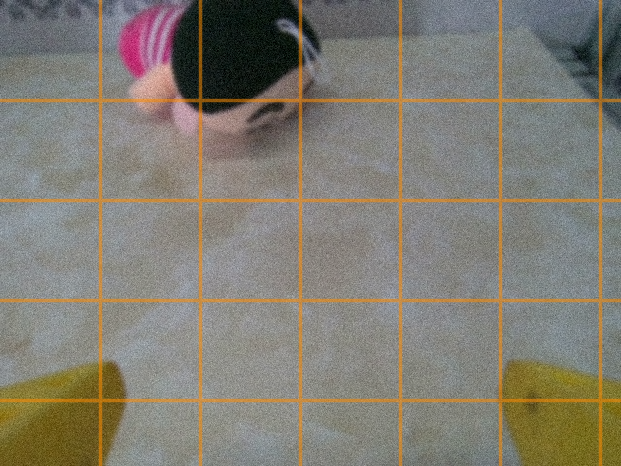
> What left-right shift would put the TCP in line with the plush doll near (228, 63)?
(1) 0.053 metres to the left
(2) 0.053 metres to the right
(1) 0.053 metres to the left
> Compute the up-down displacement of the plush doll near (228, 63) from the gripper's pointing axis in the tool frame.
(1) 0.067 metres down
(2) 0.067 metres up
(2) 0.067 metres up
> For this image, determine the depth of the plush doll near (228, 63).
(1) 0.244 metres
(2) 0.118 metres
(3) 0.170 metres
(1) 0.244 metres
